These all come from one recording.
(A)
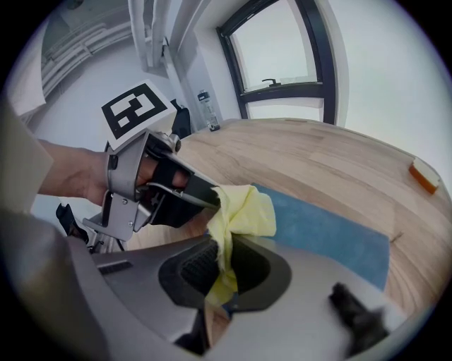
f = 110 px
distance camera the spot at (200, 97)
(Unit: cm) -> ~52.0 centimeters.
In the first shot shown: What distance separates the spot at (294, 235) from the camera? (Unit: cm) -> ~9.4 centimeters.
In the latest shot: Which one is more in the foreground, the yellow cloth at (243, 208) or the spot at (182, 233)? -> The yellow cloth at (243, 208).
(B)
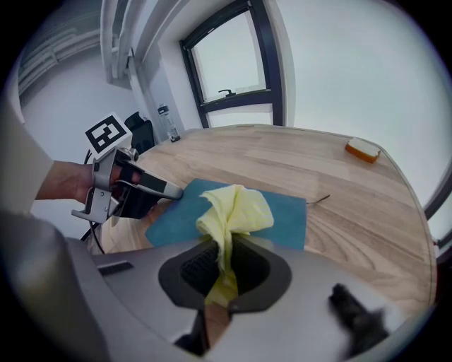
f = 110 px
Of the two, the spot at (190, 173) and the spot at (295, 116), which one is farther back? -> The spot at (295, 116).
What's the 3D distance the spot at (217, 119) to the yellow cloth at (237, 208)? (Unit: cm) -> ~128.0 centimeters.
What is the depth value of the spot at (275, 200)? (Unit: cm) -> ~14.0 centimeters.
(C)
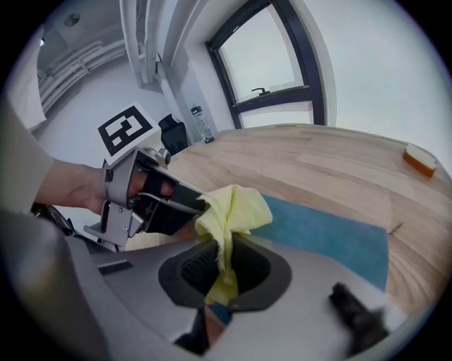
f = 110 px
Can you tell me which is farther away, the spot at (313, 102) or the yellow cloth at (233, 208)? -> The spot at (313, 102).
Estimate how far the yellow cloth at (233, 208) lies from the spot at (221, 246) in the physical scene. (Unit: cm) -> ~3.8 centimeters.
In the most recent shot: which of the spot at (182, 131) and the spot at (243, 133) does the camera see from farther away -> The spot at (182, 131).
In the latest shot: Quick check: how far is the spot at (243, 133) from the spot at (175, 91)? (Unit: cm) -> ~159.4 centimeters.
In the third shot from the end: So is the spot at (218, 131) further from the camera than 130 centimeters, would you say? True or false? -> False.
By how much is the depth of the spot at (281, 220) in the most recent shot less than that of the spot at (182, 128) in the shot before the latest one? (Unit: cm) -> 100.1 centimeters.
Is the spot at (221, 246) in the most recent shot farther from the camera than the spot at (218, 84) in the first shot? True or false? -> False.
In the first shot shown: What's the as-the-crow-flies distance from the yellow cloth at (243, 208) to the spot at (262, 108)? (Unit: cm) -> ~117.6 centimeters.
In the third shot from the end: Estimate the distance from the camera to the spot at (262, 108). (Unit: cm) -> ~93.1 centimeters.
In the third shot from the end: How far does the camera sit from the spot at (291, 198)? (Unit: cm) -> ~13.0 centimeters.
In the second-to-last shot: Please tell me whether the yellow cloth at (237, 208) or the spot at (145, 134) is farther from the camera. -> The spot at (145, 134).
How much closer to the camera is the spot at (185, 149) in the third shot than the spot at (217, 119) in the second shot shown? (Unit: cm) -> 34.0 centimeters.
